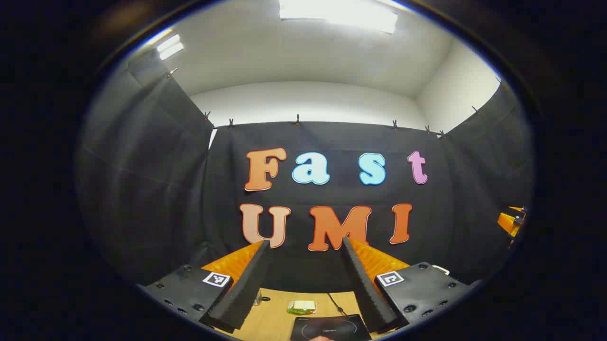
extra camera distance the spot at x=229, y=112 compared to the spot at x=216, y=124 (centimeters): 76.7
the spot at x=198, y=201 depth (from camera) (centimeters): 70.7
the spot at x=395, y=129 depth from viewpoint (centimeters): 85.1
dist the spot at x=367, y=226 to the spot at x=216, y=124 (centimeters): 130.5
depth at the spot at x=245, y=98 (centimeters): 181.9
